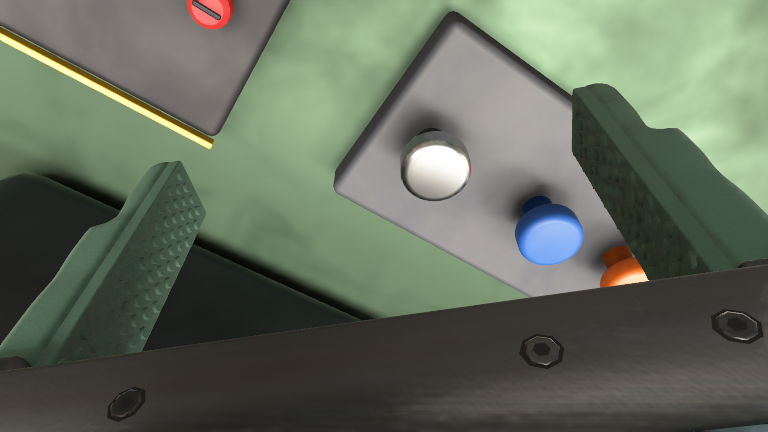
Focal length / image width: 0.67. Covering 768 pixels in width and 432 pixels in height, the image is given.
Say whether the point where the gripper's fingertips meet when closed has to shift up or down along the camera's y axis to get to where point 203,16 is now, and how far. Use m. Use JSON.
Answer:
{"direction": "up", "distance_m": 0.076}

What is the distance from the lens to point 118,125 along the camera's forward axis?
0.31m

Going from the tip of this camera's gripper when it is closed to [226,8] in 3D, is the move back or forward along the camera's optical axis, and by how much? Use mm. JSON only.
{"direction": "forward", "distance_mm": 93}

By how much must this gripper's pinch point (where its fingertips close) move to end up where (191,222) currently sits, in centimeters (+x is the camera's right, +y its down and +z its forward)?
(-5.4, 1.9, 0.1)

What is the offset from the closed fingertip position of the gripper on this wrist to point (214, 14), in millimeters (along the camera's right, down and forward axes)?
(-76, -76, 91)

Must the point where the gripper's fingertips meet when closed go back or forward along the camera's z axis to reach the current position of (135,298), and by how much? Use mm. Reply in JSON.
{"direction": "back", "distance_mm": 32}

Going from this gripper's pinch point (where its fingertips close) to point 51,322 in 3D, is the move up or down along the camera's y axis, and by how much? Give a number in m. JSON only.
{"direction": "down", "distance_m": 0.038}

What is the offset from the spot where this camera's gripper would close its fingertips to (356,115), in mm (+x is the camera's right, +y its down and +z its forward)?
(-14, -42, 156)

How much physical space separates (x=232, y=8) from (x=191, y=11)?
0.061 feet

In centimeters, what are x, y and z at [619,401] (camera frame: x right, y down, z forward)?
(2.3, 1.9, 5.2)

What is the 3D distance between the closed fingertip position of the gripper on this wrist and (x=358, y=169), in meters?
0.15

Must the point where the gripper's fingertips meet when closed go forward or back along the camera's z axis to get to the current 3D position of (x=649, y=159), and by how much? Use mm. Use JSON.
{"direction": "back", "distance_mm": 46}

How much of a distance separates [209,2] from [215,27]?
0.01 metres

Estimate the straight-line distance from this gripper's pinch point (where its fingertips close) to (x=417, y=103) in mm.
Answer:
133

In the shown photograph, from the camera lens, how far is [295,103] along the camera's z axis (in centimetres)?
30.4

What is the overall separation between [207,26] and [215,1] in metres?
0.01

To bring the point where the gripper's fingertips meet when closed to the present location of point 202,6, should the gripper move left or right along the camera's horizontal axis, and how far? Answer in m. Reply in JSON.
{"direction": "left", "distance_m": 0.081}

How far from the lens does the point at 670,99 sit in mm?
303

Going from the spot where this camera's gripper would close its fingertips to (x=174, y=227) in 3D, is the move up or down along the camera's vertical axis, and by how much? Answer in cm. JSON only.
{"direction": "down", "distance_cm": 2.1}

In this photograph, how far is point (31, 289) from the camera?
0.26 meters
